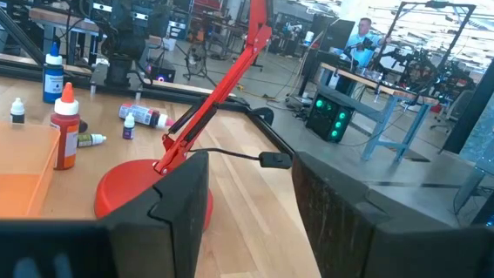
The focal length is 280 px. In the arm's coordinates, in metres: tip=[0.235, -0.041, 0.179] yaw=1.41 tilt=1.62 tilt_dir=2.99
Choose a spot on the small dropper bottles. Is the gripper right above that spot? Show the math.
Small dropper bottles: at (18, 113)
Where the gripper would land: below the picture
Gap right in the picture: about -0.256 m
Gap up in the picture: about 0.254 m
Picture right, in the arm's axes = (cos(yaw), sin(yaw)) = (cos(1.41), sin(1.41)) = (0.160, 0.987)
Picture up, in the arm's axes = (-sin(yaw), cos(yaw)) = (-0.987, 0.160)
Move = gap right * picture right + gap up * picture up = -0.256 * (0.160, 0.987) + 0.254 * (-0.987, 0.160) = (-0.292, -0.212) m
Goal = tip + move = (0.235, -0.041) + (-0.292, -0.212) = (-0.057, -0.253) m
Length of the move = sqrt((-0.292)^2 + (-0.212)^2) = 0.361 m
Lined up (within 0.02 m)? 0.361 >= 0.02, so no
